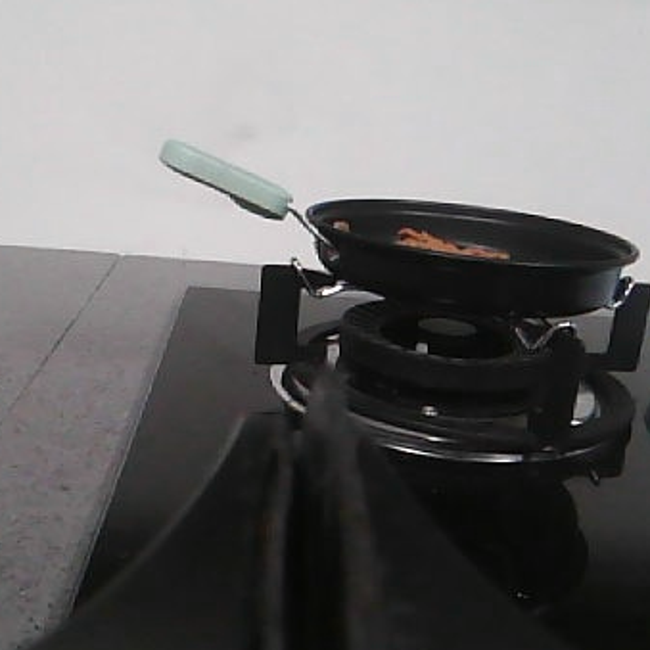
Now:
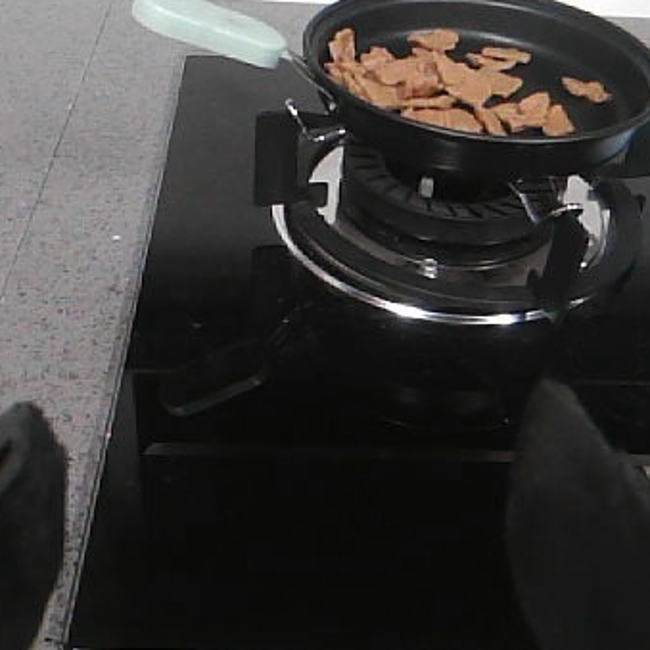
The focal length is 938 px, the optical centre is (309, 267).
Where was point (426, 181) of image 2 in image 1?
[421, 345]
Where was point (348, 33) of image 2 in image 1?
[344, 225]
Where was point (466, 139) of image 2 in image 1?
[463, 261]
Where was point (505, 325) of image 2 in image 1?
[509, 463]
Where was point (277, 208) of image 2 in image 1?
[275, 369]
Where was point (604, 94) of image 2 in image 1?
hidden
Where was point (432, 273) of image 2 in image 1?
[431, 414]
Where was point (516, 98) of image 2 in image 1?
hidden
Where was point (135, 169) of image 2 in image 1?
[135, 356]
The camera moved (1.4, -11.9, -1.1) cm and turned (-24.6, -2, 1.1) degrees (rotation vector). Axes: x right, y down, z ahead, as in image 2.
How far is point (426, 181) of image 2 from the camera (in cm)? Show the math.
Same point in image 1: (421, 345)
Lens distortion: small
Corrected for the turn = (421, 345) rotated by (24.6, 2, -1.1) degrees = (460, -75)
Disparity in y = -75 - 181 = -256 px
Pixels from centre = -75 - 267 = -342 px
Depth = (focal length * move down - pixels from centre * move ahead) / disparity = (938 * (-11.9) - (-342) * (-1.1)) / (-256) = (-11162.2 - 376.2) / (-256) = -11538.4 / (-256) = 45.1 cm
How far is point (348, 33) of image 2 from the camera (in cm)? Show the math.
Same point in image 1: (344, 225)
Lens distortion: small
Corrected for the turn = (344, 225) rotated by (24.6, 2, -1.1) degrees = (379, -216)
Disparity in y = -216 - 33 = -249 px
Pixels from centre = -216 - 267 = -483 px
Depth = (focal length * move down - pixels from centre * move ahead) / disparity = (938 * (-11.9) - (-483) * (-1.1)) / (-249) = (-11162.2 - 531.3) / (-249) = -11693.5 / (-249) = 47.0 cm
